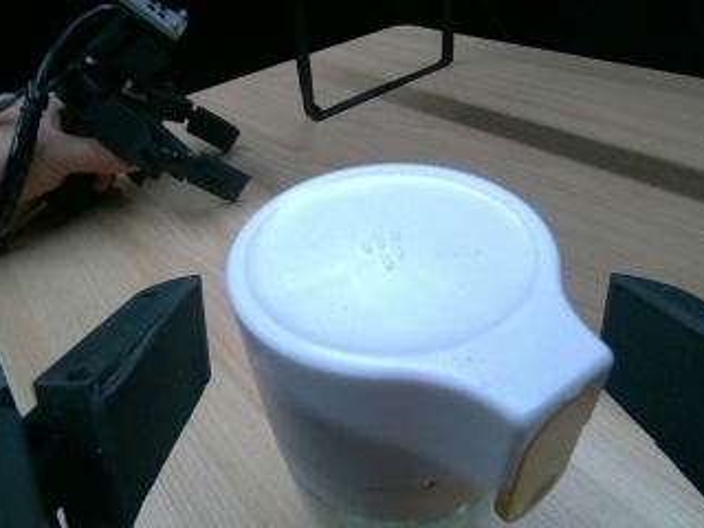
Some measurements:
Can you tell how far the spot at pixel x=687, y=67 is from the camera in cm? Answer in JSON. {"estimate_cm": 219.4}
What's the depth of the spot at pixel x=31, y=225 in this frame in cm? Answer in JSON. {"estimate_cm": 35.0}
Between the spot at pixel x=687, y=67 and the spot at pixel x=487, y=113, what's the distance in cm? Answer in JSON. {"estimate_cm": 242.2}
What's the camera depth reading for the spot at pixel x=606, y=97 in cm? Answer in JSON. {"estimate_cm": 41.8}
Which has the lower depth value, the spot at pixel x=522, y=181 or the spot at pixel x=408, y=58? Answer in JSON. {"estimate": "spot at pixel x=522, y=181"}
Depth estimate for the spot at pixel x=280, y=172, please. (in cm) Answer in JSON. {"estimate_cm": 36.1}
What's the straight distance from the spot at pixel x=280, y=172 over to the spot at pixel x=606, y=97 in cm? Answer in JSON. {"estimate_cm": 29.5}
